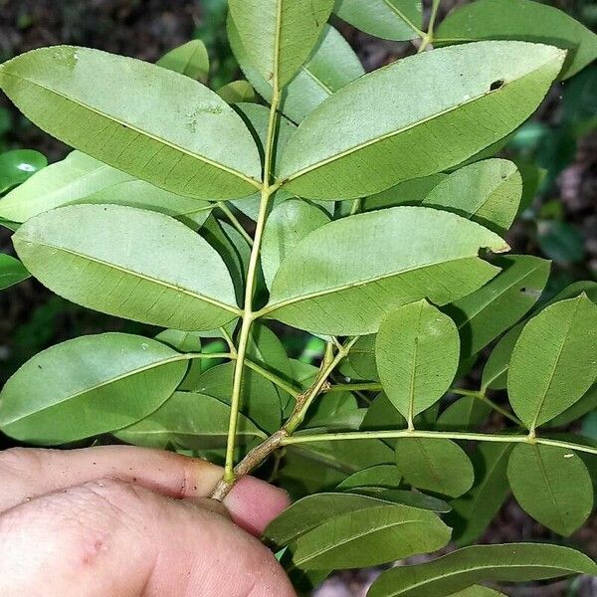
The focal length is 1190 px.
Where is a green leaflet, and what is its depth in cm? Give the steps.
Location: (416, 119)
Edge pixels: (277, 175), (563, 54)
Apparent size = √((563 - 277)² + (175 - 54)²) = 311 px
Physical size ≈ 7.9 cm
Depth = focal length × physical size / apparent size = 1190 × 7.9 / 311 = 30.2 cm
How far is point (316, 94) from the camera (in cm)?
34.3
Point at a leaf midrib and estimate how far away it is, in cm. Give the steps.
Location: (400, 129)
Edge pixels: (281, 181), (551, 60)
Apparent size = √((551 - 281)² + (181 - 60)²) = 296 px
Physical size ≈ 7.8 cm
Depth = focal length × physical size / apparent size = 1190 × 7.8 / 296 = 31.4 cm
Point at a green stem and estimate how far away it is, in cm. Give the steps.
Location: (248, 294)
Edge pixels: (227, 482), (275, 82)
Apparent size = √((275 - 227)² + (482 - 82)²) = 403 px
Physical size ≈ 11.1 cm
Depth = focal length × physical size / apparent size = 1190 × 11.1 / 403 = 32.8 cm
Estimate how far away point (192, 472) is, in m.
0.361
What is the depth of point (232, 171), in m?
0.322
